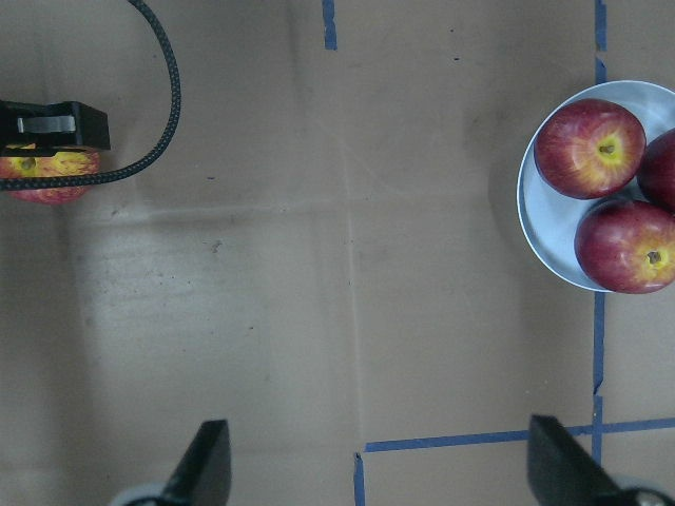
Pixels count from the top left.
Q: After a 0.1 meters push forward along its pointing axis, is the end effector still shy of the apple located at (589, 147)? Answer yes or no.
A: Yes
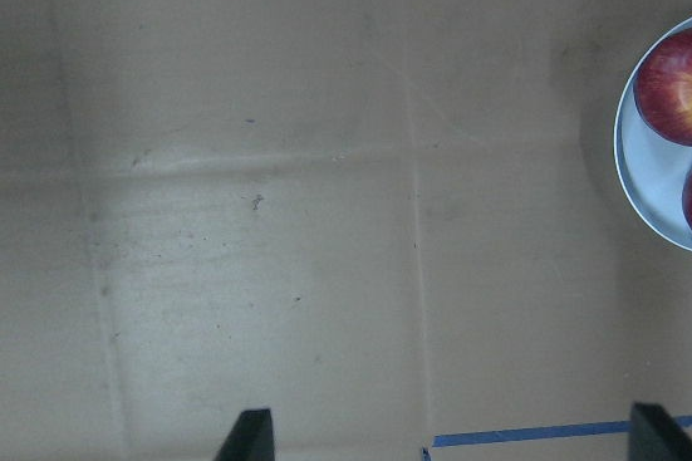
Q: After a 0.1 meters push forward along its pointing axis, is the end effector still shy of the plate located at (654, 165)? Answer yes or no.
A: Yes
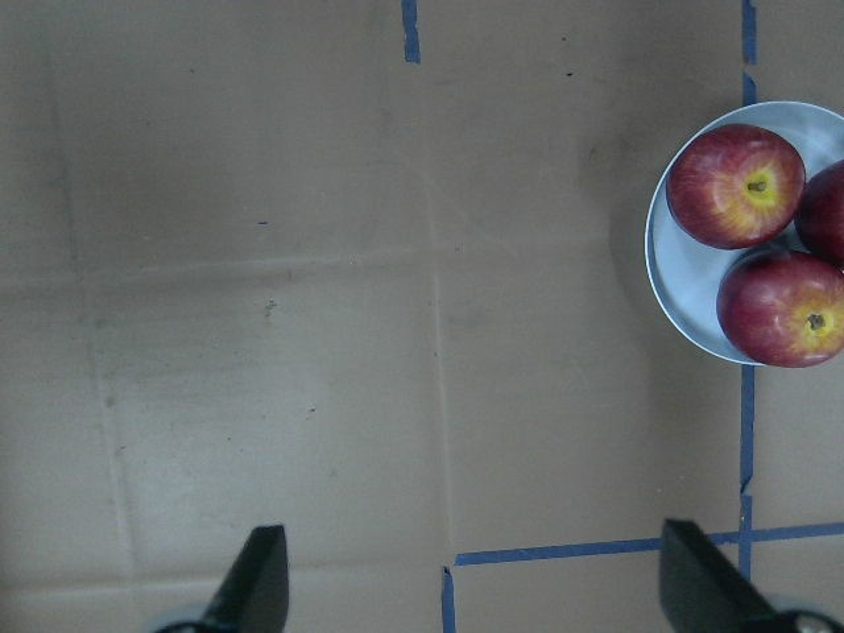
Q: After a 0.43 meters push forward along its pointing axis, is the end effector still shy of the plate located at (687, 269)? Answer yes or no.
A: No
